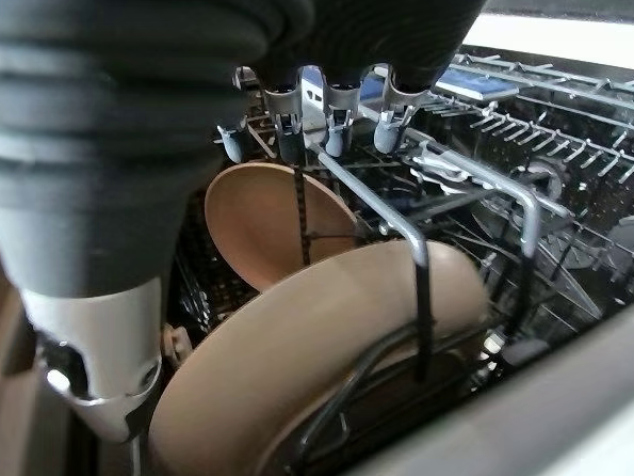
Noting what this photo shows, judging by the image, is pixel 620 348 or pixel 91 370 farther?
pixel 620 348

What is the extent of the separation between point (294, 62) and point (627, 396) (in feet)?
0.473

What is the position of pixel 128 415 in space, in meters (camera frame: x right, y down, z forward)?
(-0.050, 0.047, 0.083)

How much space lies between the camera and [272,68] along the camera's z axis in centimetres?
9.2

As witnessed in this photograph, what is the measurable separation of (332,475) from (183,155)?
11.0 centimetres

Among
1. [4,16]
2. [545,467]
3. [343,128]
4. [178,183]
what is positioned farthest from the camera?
[343,128]

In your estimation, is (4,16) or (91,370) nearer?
(4,16)

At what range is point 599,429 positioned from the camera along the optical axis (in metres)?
0.107

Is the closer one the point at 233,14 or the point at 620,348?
the point at 233,14

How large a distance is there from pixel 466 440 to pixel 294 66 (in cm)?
12.2

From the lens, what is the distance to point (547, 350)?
0.431 feet

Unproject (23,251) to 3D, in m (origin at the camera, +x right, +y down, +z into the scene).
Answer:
(-0.052, 0.002, 0.056)

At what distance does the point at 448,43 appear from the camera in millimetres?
84

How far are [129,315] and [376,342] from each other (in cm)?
8.2

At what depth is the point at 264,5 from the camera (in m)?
0.054

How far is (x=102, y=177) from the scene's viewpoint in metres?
0.053

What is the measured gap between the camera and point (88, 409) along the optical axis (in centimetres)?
7.7

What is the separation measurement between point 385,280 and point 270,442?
7.1cm

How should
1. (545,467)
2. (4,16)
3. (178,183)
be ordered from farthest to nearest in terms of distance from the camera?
(545,467)
(178,183)
(4,16)

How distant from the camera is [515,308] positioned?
0.558ft

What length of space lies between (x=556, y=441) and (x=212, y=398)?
0.356ft

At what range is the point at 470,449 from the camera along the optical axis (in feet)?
0.347

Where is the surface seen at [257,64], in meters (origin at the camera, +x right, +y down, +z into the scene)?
(-0.016, -0.046, 0.092)
